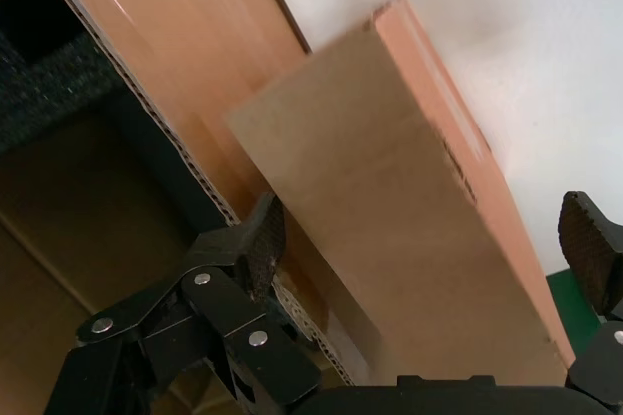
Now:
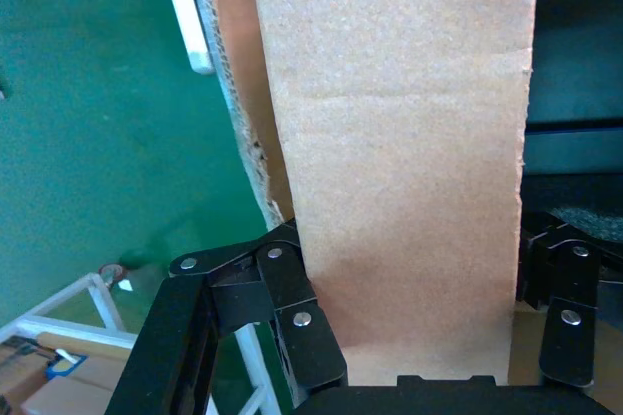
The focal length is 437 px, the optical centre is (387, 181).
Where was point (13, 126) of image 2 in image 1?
out of view
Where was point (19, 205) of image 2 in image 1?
out of view
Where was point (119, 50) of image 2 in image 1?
out of view
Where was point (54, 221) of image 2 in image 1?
out of view
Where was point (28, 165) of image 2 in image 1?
out of view
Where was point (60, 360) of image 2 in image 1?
out of view
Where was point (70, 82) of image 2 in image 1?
out of view
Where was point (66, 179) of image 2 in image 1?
out of view
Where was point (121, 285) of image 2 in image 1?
out of view
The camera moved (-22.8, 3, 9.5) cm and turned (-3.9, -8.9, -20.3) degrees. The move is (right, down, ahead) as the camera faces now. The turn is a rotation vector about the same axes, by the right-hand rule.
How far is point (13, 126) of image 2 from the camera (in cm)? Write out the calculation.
Same point in image 1: out of view, so can't triangulate
Estimated depth ≈ 171.8 cm
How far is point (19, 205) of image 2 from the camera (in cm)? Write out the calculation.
Same point in image 1: out of view, so can't triangulate
Estimated depth ≈ 195.1 cm
